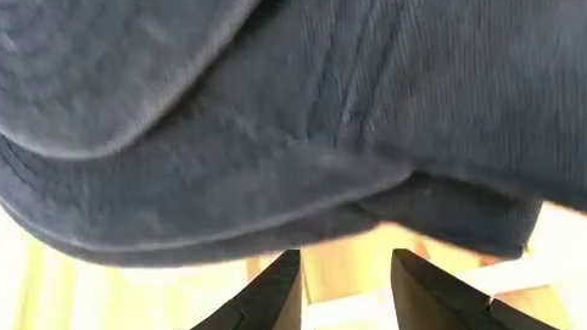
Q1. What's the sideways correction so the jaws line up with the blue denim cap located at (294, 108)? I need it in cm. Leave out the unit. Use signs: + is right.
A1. -1.5

